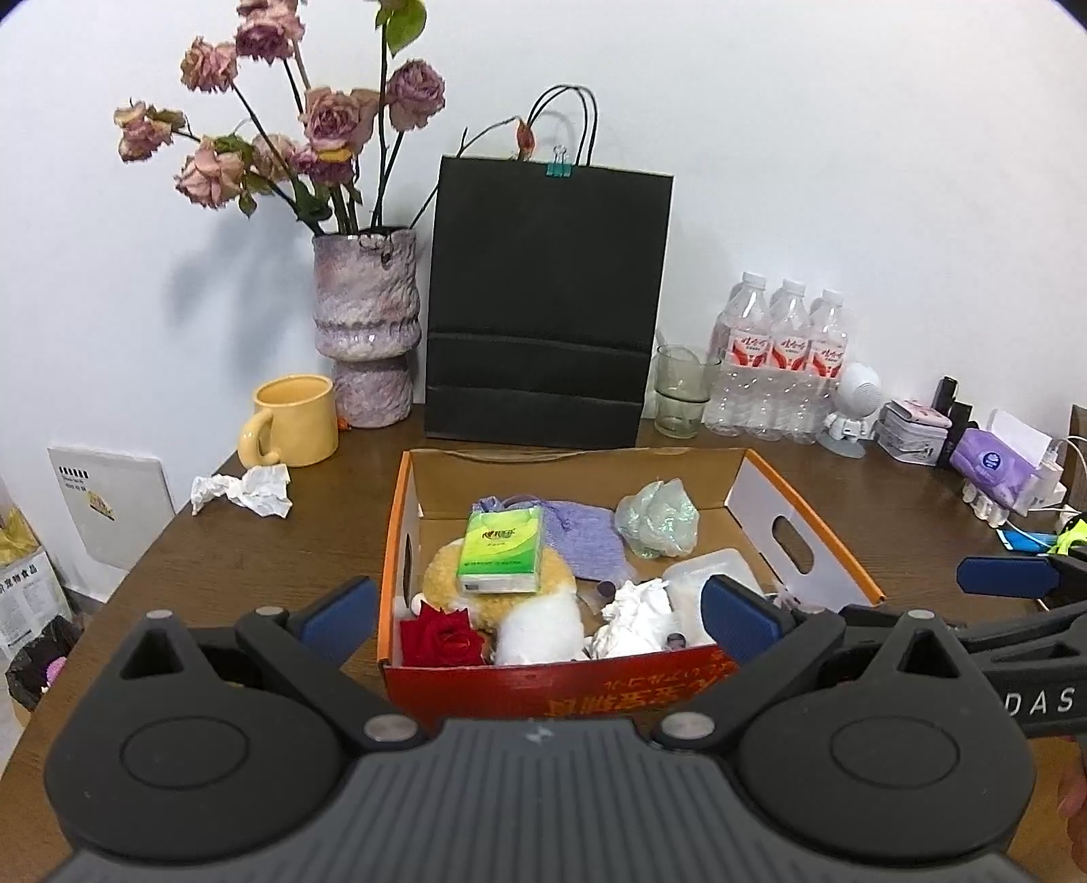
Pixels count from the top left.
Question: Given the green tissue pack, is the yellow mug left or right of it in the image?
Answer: left

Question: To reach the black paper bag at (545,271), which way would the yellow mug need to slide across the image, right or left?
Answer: right

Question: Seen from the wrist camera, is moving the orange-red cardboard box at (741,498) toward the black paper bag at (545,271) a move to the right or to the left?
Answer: left

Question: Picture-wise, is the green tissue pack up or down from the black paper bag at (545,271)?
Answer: down

